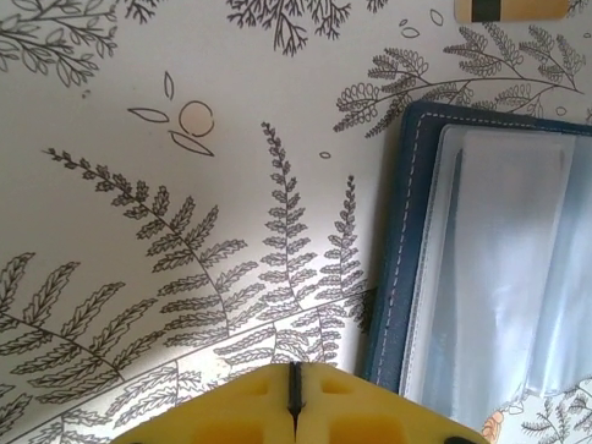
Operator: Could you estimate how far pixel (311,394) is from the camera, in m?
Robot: 0.077 m
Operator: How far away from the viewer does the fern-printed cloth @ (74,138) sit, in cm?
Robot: 8.4 cm
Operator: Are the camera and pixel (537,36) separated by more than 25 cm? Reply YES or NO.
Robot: NO
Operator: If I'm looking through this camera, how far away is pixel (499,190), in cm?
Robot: 13.3 cm
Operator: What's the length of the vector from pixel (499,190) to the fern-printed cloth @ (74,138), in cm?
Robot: 10.8 cm
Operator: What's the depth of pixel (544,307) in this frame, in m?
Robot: 0.166 m
